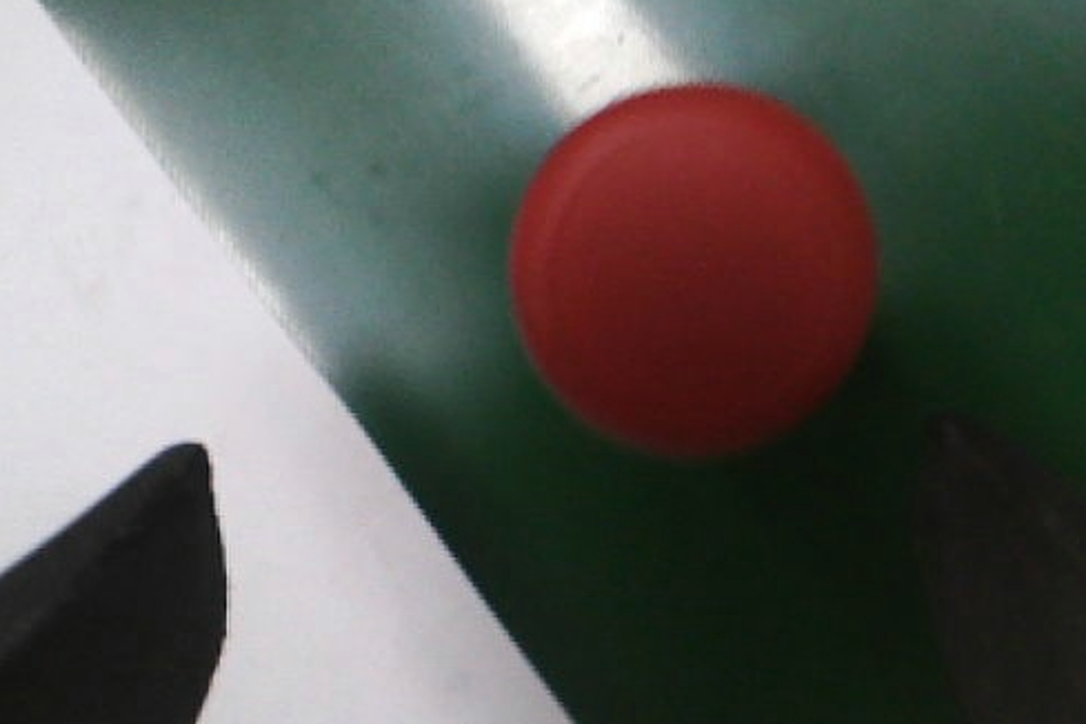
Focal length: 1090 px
1. How wide does the red button measure, in m? Answer in JSON.
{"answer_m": 0.039}
2. Find the depth of the red button. I need it in m. Answer in JSON.
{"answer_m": 0.114}
